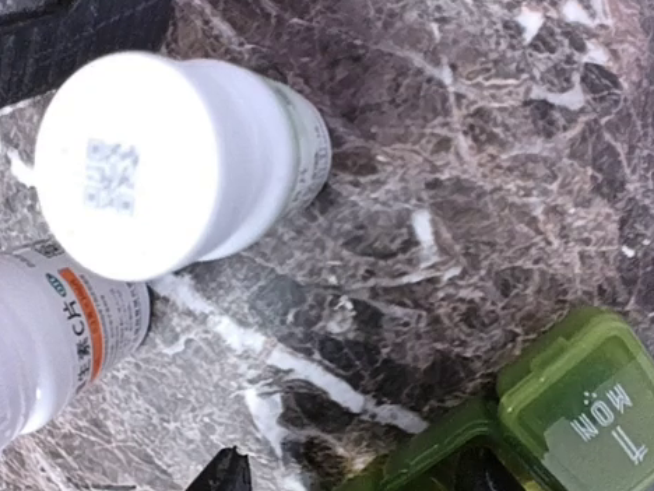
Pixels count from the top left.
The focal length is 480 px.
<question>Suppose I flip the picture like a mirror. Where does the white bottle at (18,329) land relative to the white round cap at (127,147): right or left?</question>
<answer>right</answer>
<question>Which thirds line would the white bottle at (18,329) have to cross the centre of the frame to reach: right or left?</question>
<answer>right</answer>
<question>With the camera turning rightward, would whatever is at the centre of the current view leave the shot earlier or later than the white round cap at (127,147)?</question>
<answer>later</answer>
